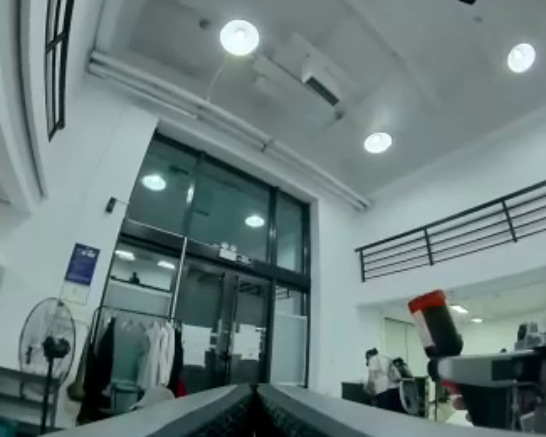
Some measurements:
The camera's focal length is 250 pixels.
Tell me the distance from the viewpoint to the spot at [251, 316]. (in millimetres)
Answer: 4200
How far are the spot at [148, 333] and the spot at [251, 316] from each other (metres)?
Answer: 1.985
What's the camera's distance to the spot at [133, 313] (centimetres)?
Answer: 278.1
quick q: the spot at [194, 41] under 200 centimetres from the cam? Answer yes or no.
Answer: No.
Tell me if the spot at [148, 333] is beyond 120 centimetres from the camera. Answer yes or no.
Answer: Yes.
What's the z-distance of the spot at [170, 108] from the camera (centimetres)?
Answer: 406.9
